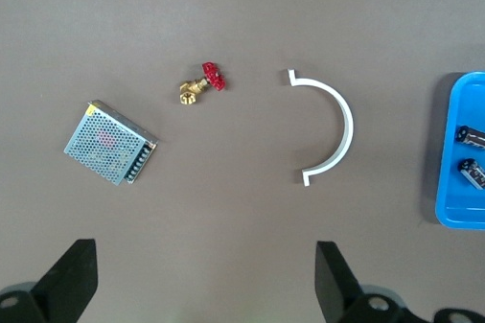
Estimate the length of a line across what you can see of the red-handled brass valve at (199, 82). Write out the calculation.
Actual size: about 7.3 cm
Opposite edges: (180, 92), (220, 73)
Apparent size = sqrt((220 - 180)^2 + (92 - 73)^2) = 44 px
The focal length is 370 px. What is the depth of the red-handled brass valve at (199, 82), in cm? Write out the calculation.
Depth = focal length * actual size / apparent size = 370 * 7.3 / 44 = 61.4 cm
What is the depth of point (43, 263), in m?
0.704
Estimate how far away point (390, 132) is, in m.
0.626
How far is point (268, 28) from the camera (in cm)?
60.3
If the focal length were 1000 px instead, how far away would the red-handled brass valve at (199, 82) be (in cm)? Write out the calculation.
Depth = focal length * actual size / apparent size = 1000 * 7.3 / 44 = 165.9 cm
